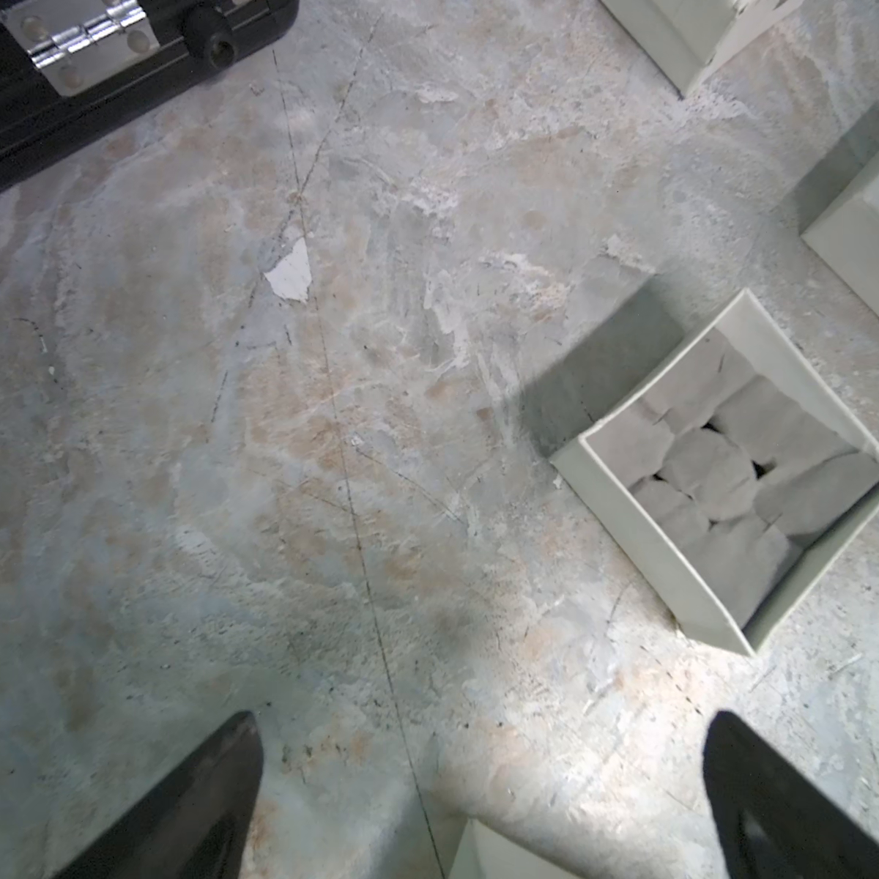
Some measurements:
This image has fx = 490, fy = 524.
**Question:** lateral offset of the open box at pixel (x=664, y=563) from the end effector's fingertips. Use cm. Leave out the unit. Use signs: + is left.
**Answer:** -5.3

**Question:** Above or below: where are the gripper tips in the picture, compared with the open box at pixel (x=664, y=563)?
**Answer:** below

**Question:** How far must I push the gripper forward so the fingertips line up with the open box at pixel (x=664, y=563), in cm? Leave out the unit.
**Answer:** 5.1

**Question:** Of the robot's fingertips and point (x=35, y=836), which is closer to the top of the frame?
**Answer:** the robot's fingertips

